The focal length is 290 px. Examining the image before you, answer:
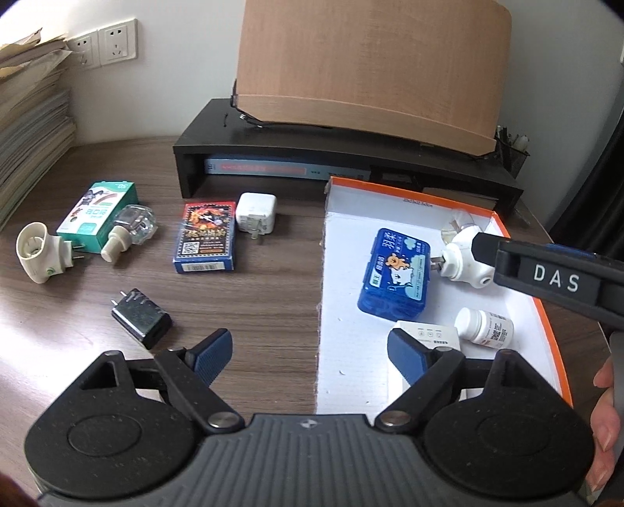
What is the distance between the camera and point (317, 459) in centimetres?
4.8

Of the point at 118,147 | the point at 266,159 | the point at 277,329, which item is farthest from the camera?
the point at 118,147

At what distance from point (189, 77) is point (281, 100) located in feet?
0.773

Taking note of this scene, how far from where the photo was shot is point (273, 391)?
20.6 centimetres

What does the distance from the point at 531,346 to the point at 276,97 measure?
0.411 meters

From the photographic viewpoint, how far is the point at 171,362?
0.086 meters

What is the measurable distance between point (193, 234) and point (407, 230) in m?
0.252

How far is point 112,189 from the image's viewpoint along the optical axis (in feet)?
0.969

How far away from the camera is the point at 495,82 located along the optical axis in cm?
31.0

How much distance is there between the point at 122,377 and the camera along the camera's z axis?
0.072 m

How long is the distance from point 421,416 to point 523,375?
0.046 meters

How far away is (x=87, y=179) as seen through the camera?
0.360 metres

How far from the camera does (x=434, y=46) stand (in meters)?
0.287

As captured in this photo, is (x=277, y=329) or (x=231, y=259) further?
(x=231, y=259)

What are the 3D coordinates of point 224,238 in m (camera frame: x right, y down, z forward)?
(-0.087, -0.027, 0.279)

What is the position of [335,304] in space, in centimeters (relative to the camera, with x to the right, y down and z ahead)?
(2.3, 3.5, 26.6)

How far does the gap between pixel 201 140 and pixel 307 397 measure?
29.6cm

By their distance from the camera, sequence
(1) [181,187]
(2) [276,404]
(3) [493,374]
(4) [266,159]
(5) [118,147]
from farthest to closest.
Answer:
1. (5) [118,147]
2. (4) [266,159]
3. (1) [181,187]
4. (2) [276,404]
5. (3) [493,374]

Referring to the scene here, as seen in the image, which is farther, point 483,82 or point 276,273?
point 483,82

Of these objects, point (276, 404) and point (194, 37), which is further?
point (194, 37)

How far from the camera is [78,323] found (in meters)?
0.210

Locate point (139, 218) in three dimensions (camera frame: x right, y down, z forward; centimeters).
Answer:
(-18.8, -5.2, 27.7)

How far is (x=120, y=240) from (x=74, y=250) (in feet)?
0.253
